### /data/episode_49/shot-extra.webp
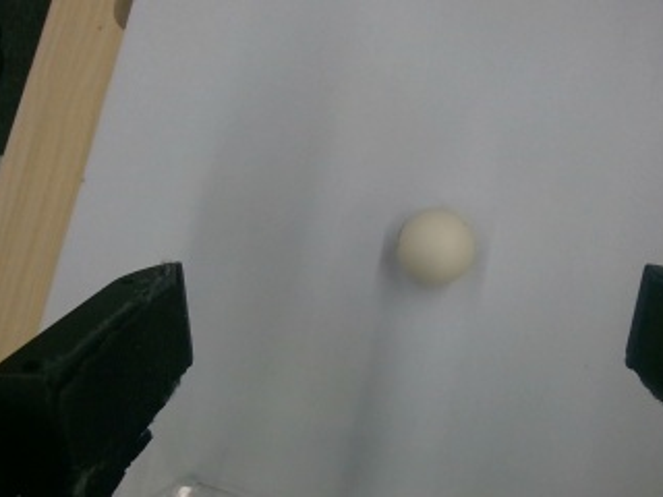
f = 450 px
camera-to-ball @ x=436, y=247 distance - 0.219 metres
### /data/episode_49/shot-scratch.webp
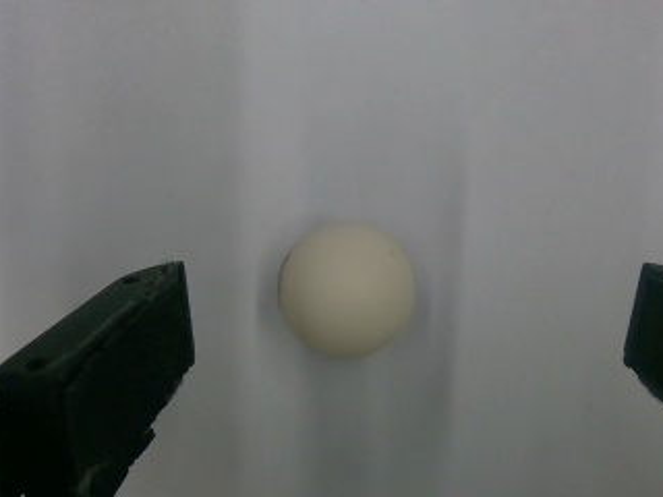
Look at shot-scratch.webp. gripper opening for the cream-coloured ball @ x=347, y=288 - 0.039 metres
